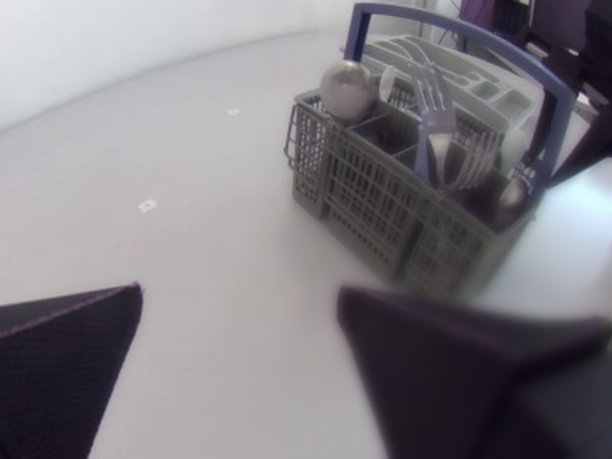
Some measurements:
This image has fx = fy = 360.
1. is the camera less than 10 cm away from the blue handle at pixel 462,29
No
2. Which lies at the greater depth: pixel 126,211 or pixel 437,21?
pixel 126,211
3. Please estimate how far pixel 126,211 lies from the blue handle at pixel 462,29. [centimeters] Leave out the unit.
38.0
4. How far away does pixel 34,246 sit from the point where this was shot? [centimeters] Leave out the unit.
30.5
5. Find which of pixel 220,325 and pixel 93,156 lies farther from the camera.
pixel 93,156
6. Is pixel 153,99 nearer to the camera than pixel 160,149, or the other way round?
pixel 160,149
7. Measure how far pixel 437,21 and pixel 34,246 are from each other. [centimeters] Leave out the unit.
45.6
